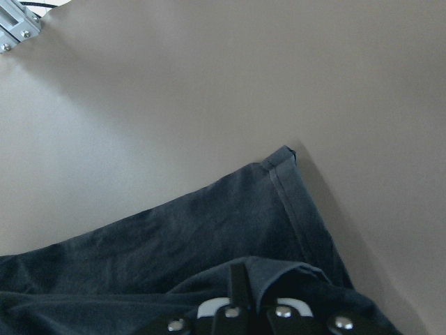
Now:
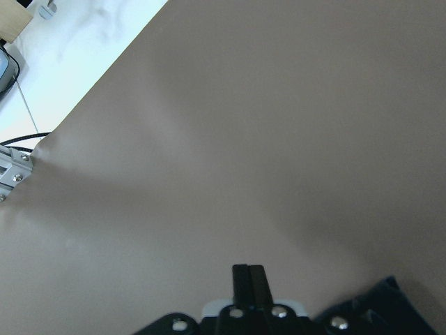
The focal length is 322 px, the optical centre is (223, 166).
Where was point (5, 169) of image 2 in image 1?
[17, 22]
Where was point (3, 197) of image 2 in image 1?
[9, 47]
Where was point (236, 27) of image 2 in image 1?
out of view
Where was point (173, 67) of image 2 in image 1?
out of view
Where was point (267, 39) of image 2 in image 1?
out of view
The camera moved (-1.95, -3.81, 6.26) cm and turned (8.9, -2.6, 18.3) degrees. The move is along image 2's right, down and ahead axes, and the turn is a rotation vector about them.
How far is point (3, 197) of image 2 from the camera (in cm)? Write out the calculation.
Match in image 1: (9, 47)
Lens distortion: small
With the camera's turn undone = (9, 47) rotated by (-8.9, 2.6, -18.3) degrees = (18, 169)
Shift in y = 169 − 197 = -28 px
Pixels from centre = 169 − 166 = 3 px
Depth = (focal length × move down − pixels from centre × move ahead) / shift = (322 × (-3.81) − 3 × 6.26) / (-28) = (-1226.82 − 18.78) / (-28) = -1245.6 / (-28) = 44.5 cm
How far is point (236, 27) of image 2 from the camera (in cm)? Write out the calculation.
Match in image 1: out of view, so can't triangulate
Depth ≈ 38.1 cm
